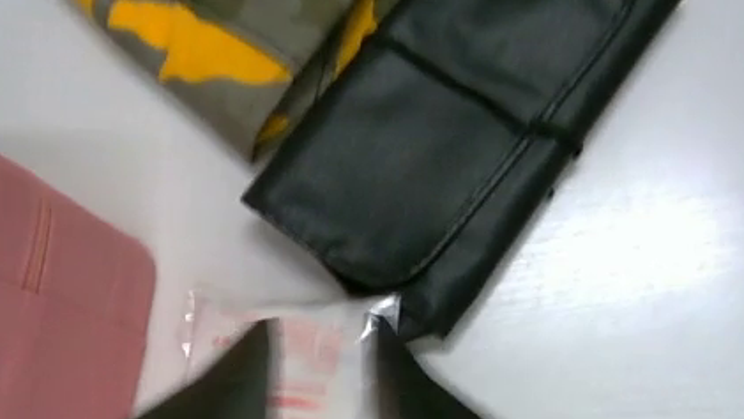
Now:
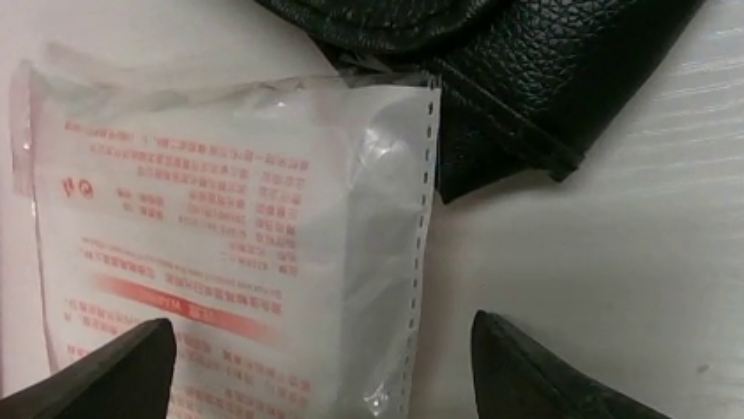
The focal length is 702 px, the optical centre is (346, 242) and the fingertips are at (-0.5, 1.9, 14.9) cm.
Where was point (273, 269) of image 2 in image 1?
[323, 373]
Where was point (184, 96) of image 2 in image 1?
[281, 303]
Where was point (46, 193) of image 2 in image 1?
[200, 343]
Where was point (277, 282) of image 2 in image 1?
[324, 379]
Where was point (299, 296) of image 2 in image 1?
[335, 384]
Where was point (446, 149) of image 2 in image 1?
[401, 323]
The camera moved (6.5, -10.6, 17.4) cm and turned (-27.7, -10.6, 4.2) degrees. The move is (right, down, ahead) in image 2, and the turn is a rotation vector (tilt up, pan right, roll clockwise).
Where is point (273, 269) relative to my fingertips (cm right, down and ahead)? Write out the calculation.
Match in image 1: (323, 373)
Lens distortion: small
Corrected for the turn = (323, 373) rotated by (27.7, 10.6, -4.2) degrees = (455, 21)
Parallax in y = 21 - 269 = -248 px
Pixels from centre = 21 - 242 = -221 px
Depth = (focal length · move down - pixels from centre · move ahead) / parallax = (702 · (-10.6) - (-221) · 17.4) / (-248) = (-7441.2 - (-3845.4)) / (-248) = -3595.8 / (-248) = 14.5 cm
Right of the camera = (x - centre x) · depth / focal length = (273 - 346) · 14.5 / 702 = -1.5 cm
Down from the camera = (y - centre y) · depth / focal length = (269 - 242) · 14.5 / 702 = 0.6 cm
From the fingertips = (right, down, depth) - fingertips = (-1.5, 0.6, 14.5) - (-0.5, 1.9, 14.9) = (-1.0, -1.3, -0.4) cm
Is that point where the fingertips would close? maybe
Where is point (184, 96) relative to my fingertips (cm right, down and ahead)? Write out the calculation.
Match in image 1: (281, 303)
Lens distortion: small
Corrected for the turn = (281, 303) rotated by (27.7, 10.6, -4.2) degrees = (405, -53)
Parallax in x = 405 - 184 = 221 px
Pixels from centre = 405 - 346 = 59 px
Depth = (focal length · move right - pixels from centre · move ahead) / parallax = (702 · 6.5 - 59 · 17.4) / 221 = (4563 - 1026.6) / 221 = 3536.4 / 221 = 16.0 cm
Right of the camera = (x - centre x) · depth / focal length = (184 - 346) · 16.0 / 702 = -3.7 cm
Down from the camera = (y - centre y) · depth / focal length = (96 - 242) · 16.0 / 702 = -3.3 cm
From the fingertips = (right, down, depth) - fingertips = (-3.7, -3.3, 16.0) - (-0.5, 1.9, 14.9) = (-3.2, -5.2, 1.1) cm
Is that point where the fingertips would close? no
